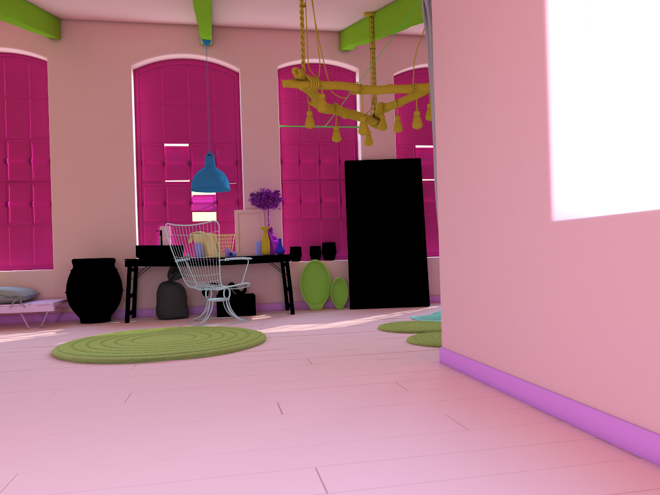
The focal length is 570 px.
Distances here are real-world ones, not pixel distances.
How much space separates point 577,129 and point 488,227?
0.78 meters

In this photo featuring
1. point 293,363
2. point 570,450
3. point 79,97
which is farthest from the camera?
point 79,97

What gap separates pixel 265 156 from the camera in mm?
8344

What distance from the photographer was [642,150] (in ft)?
9.48

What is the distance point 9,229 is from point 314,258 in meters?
4.25

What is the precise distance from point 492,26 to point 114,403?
3.00 meters

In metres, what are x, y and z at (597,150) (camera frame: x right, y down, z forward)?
(1.33, -0.51, 2.84)

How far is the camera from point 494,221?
326 centimetres

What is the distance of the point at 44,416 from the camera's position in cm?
298

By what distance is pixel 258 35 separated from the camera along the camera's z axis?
27.3 ft

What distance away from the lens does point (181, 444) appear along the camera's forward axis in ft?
8.10

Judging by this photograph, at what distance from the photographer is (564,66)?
8.93 feet

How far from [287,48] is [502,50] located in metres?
5.86

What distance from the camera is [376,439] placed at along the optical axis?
2.46m

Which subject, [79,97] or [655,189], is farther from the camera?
[79,97]

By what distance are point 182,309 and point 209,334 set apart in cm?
211

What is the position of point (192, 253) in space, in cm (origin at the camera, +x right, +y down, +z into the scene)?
(-201, -1, 834)

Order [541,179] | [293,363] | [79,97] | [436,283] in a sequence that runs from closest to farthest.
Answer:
[541,179]
[293,363]
[79,97]
[436,283]

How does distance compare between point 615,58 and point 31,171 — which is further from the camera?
point 31,171

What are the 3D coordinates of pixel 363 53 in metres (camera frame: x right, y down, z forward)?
(0.50, -3.04, 8.64)

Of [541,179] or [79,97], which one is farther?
[79,97]

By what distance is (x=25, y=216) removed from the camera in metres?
7.92

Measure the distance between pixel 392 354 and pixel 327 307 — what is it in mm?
4038
